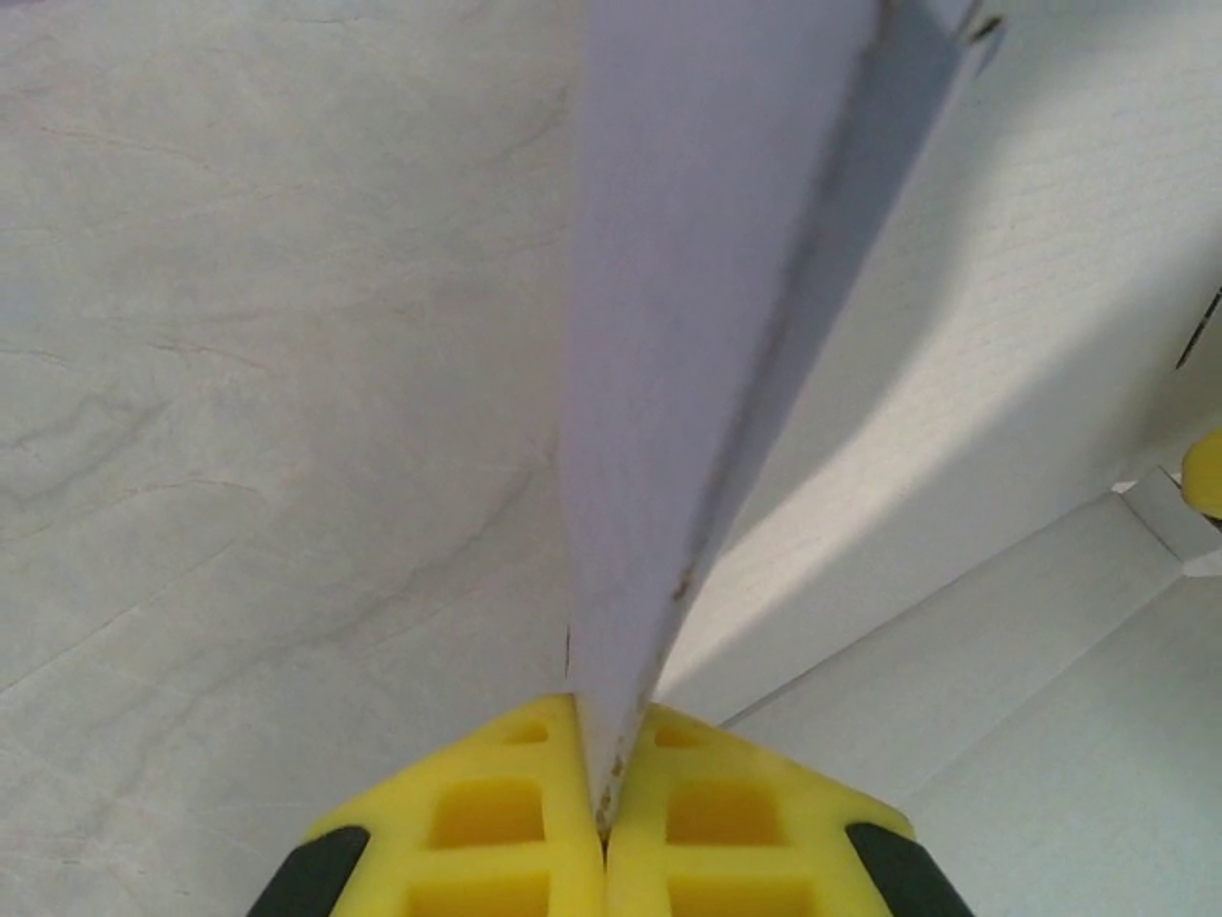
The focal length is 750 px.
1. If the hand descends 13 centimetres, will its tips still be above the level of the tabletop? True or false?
true
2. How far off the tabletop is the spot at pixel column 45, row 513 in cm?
0.0
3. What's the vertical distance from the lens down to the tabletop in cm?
29.6
